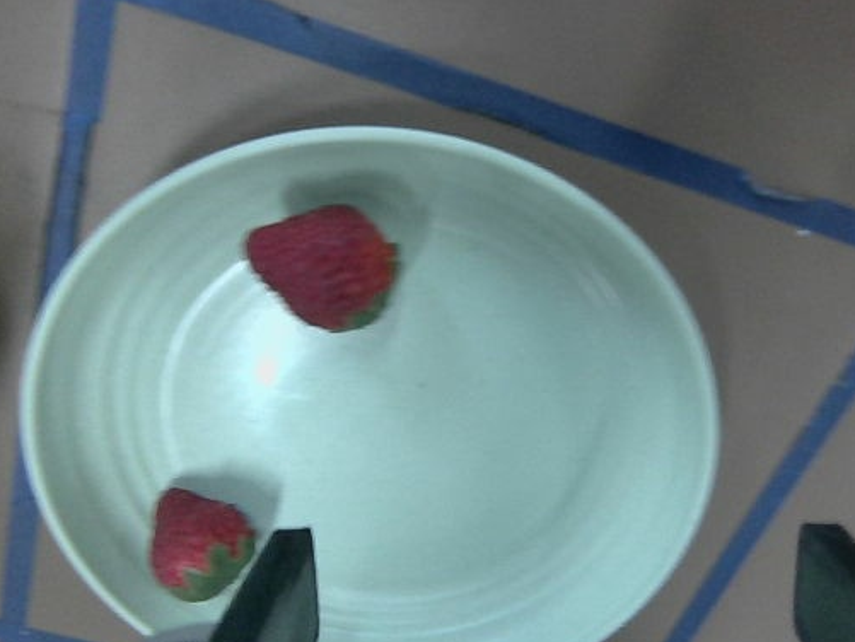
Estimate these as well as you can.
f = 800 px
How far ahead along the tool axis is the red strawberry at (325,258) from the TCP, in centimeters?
approx. 6.4cm
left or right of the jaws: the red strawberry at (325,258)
left
